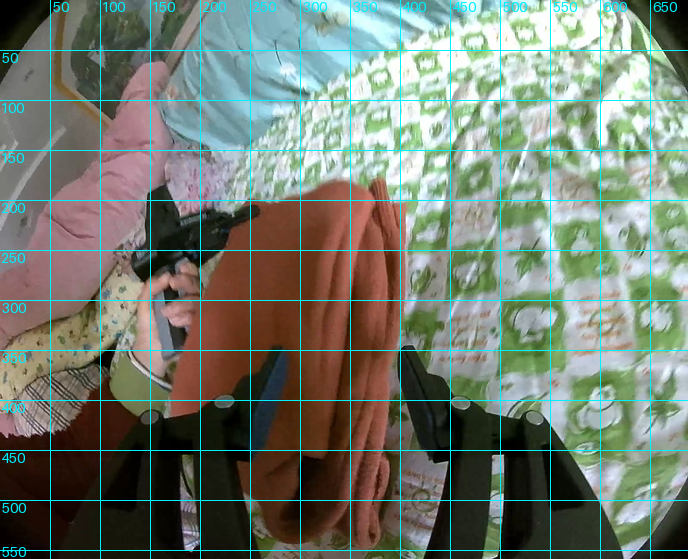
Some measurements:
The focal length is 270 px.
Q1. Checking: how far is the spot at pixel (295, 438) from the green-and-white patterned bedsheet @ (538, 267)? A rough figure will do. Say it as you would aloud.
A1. one hundred sixty-six millimetres

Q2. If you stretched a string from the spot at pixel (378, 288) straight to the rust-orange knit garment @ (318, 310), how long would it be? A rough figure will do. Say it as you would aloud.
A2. thirty-eight millimetres

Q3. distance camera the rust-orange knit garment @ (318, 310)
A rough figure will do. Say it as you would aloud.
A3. one hundred fifty-four millimetres

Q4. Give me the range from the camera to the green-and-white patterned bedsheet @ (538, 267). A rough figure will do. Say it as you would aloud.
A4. one hundred twenty-four millimetres

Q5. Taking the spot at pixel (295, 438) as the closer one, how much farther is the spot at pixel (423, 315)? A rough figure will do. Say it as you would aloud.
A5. fifty-three millimetres

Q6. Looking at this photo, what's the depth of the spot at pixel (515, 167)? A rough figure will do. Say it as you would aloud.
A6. one hundred sixty-six millimetres

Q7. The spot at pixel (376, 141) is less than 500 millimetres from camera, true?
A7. yes

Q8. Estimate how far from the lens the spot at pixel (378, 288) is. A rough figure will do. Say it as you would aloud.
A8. one hundred sixty millimetres

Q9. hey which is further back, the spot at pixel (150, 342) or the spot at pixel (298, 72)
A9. the spot at pixel (298, 72)

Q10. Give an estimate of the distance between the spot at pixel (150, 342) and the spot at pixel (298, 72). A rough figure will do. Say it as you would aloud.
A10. five hundred five millimetres

